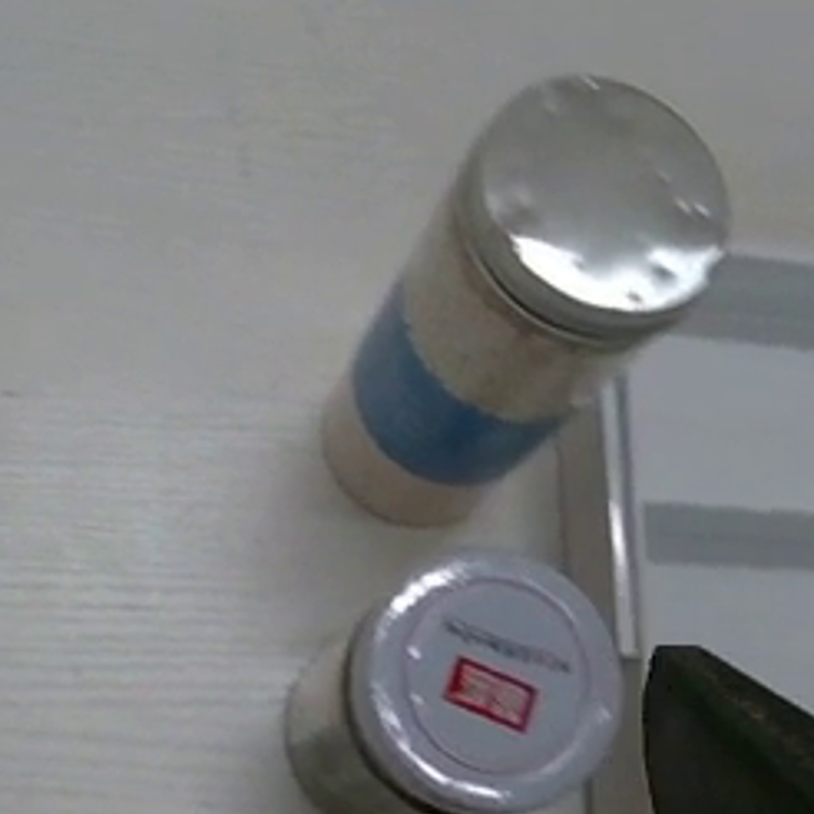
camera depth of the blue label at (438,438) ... 33.7 centimeters
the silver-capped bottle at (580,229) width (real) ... 5.2 centimeters
